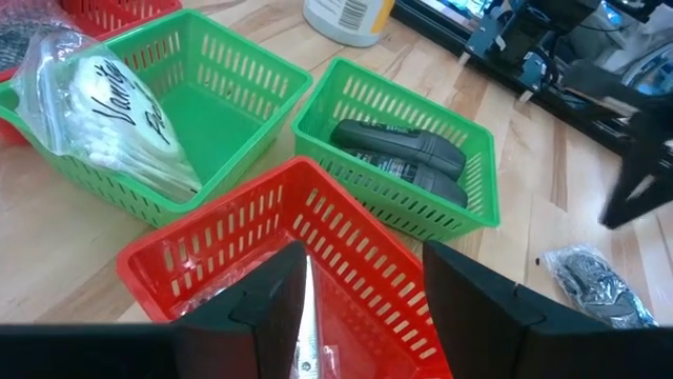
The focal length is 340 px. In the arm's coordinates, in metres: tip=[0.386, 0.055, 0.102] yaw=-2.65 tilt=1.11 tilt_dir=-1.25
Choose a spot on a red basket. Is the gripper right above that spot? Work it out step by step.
Red basket: at (290, 205)
Going straight down, the gripper lands at: (292, 355)
Error right in the picture ≈ -0.016 m
Error up in the picture ≈ 0.081 m
Picture right, in the arm's axes = (cos(yaw), sin(yaw)) = (cos(-2.65), sin(-2.65)) = (-0.882, -0.472)
Picture up, in the arm's axes = (-sin(yaw), cos(yaw)) = (0.472, -0.882)
Move = error right · picture right + error up · picture up = -0.016 · (-0.882, -0.472) + 0.081 · (0.472, -0.882) = (0.052, -0.064) m
Target = tip + move = (0.386, 0.055) + (0.052, -0.064) = (0.438, -0.009) m
Distance to move = √(0.052² + (-0.064)²) = 0.082 m
Lined up (within 0.02 m)? 0.082 ≥ 0.02, so no
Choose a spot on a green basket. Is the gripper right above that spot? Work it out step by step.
Green basket: at (227, 88)
Going straight down, the gripper lands at: (292, 355)
Error right in the picture ≈ -0.080 m
Error up in the picture ≈ 0.192 m
Picture right, in the arm's axes = (cos(yaw), sin(yaw)) = (cos(-2.65), sin(-2.65)) = (-0.882, -0.472)
Picture up, in the arm's axes = (-sin(yaw), cos(yaw)) = (0.472, -0.882)
Move = error right · picture right + error up · picture up = -0.080 · (-0.882, -0.472) + 0.192 · (0.472, -0.882) = (0.161, -0.132) m
Target = tip + move = (0.386, 0.055) + (0.161, -0.132) = (0.547, -0.077) m
Distance to move = √(0.161² + (-0.132)²) = 0.208 m
Lined up (within 0.02 m)? 0.208 ≥ 0.02, so no
